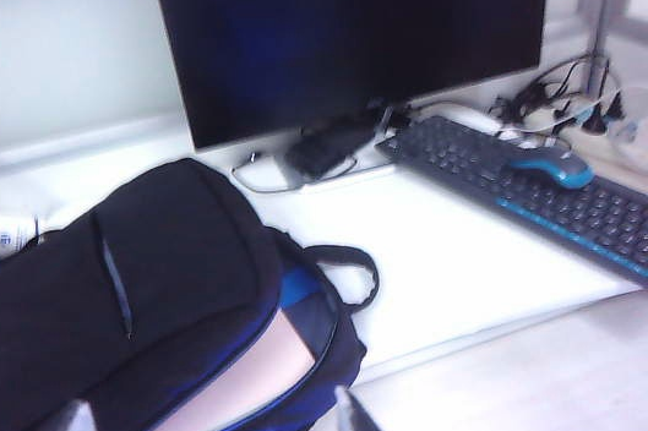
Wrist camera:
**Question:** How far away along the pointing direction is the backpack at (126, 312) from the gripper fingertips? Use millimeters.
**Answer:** That'd be 304 mm.

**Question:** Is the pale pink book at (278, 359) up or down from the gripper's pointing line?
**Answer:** It's down in the gripper's frame.

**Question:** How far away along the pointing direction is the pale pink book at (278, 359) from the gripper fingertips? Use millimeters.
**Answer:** That'd be 304 mm.

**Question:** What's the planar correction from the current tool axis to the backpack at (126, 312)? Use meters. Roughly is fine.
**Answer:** It's 0.11 m left and 0.25 m down.

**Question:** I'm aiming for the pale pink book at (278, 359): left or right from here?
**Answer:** I'm going with right.

